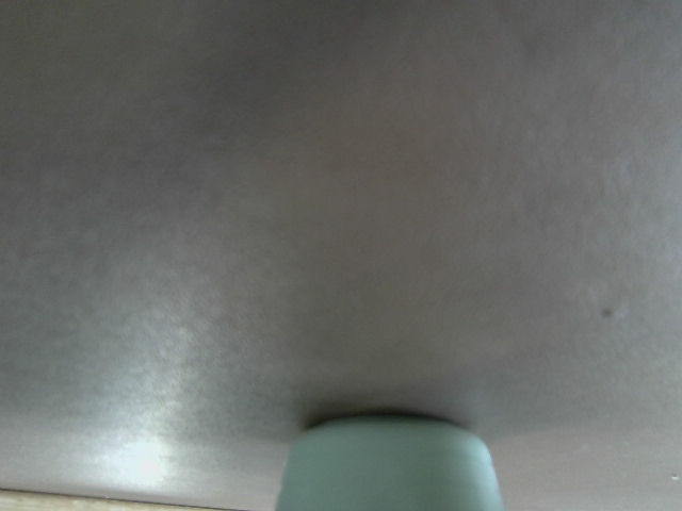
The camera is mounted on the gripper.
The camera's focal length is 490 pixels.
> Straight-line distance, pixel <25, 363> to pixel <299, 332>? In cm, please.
6 centimetres
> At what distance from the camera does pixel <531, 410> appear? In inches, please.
5 inches
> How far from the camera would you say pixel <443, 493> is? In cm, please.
12 centimetres
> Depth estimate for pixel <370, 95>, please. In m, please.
0.04 metres
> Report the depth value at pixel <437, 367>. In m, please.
0.10 metres
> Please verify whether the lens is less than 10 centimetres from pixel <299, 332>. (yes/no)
yes
